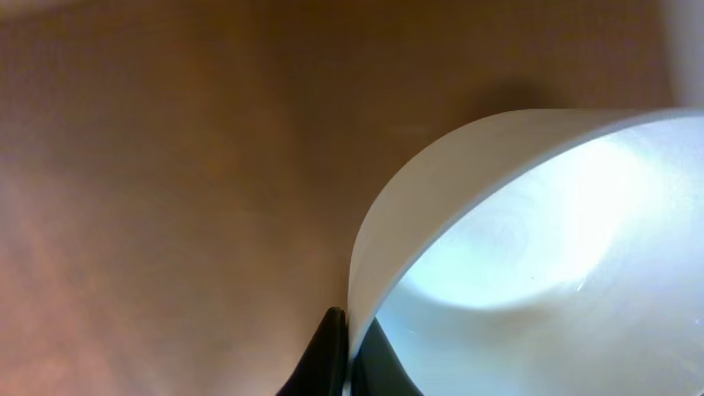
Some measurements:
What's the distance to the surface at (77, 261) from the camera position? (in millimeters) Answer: 278
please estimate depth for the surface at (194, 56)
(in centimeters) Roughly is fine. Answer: 27
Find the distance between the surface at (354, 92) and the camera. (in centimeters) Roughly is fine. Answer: 29
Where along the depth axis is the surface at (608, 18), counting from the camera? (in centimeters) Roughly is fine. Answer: 32
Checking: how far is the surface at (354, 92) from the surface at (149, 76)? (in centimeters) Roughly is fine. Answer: 16
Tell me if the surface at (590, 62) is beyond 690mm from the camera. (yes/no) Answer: no
